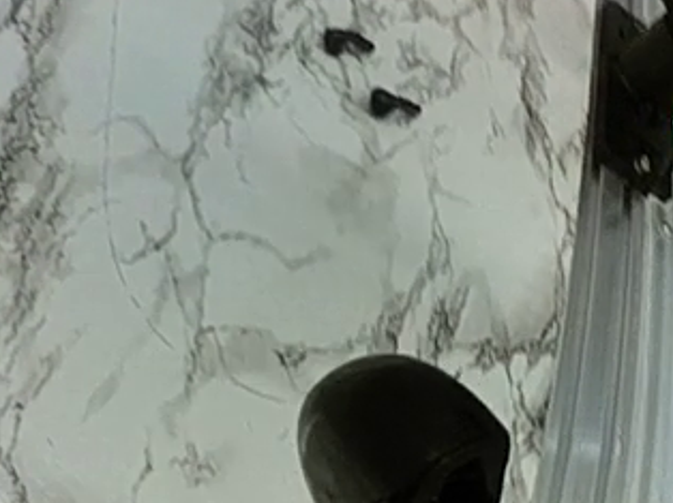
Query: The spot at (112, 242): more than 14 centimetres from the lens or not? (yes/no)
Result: Yes
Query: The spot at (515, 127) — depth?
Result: Roughly 41.7 centimetres
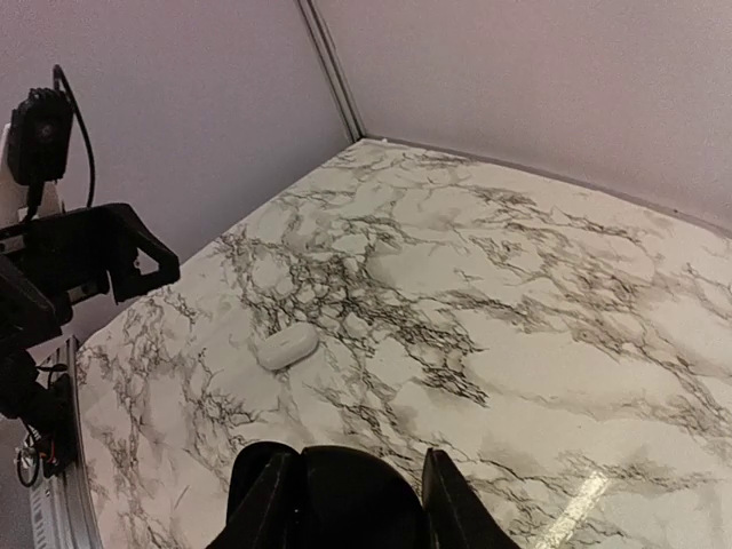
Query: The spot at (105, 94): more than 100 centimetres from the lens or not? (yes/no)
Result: No
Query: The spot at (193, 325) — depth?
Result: Roughly 50.7 centimetres
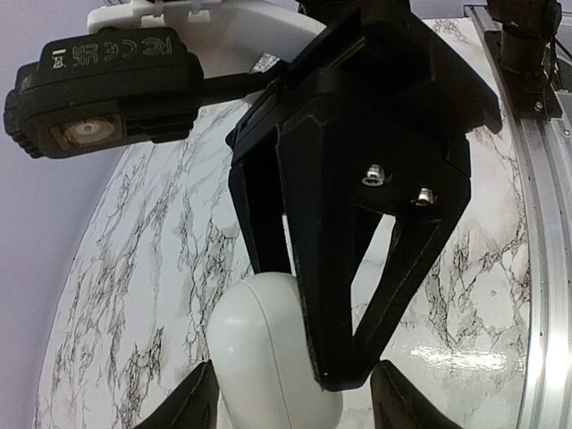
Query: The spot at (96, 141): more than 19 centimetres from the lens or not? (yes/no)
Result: No
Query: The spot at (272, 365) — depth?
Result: Roughly 7.5 centimetres
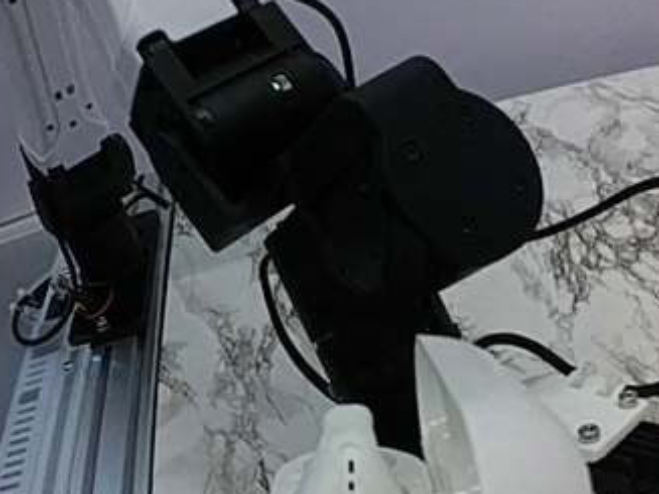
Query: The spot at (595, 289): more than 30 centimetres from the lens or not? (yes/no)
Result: Yes
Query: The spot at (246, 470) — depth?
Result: Roughly 39.5 centimetres
